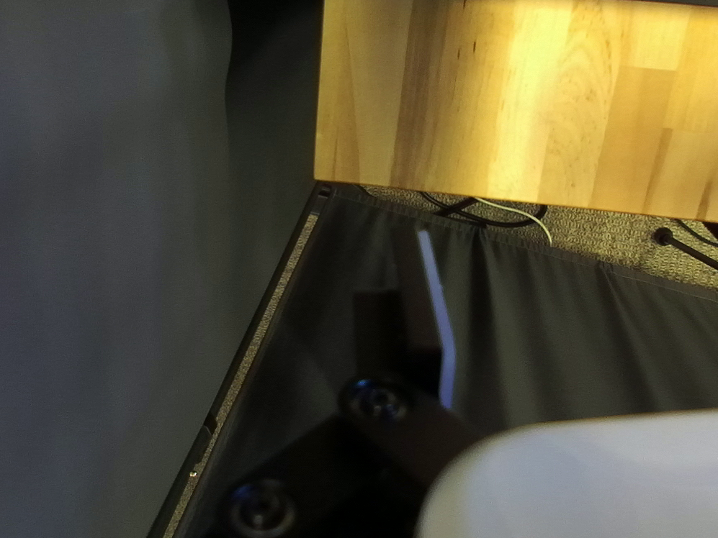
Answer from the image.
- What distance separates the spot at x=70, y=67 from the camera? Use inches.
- I'd say 16 inches.
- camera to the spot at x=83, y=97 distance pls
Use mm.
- About 419 millimetres.
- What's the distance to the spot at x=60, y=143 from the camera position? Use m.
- Its depth is about 0.40 metres.
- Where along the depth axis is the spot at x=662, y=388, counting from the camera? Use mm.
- That's 965 millimetres.
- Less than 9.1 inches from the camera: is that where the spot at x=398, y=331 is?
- Yes
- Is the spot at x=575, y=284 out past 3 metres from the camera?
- No
